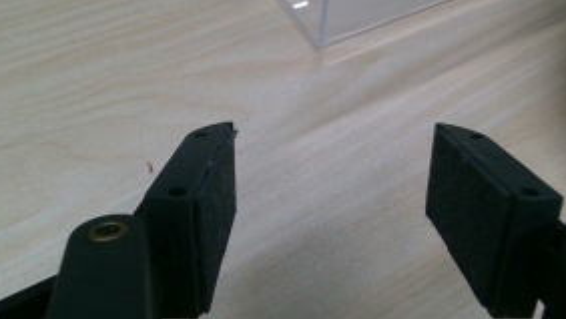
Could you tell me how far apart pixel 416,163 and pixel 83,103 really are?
Approximately 0.119m.
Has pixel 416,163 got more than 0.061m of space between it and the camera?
Yes.
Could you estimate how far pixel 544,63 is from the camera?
Approximately 0.171m.
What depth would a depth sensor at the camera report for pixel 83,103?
Approximately 0.157m.
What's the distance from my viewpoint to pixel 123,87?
Approximately 0.161m.
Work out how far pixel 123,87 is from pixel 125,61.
Approximately 0.012m.
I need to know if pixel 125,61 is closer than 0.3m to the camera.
Yes.
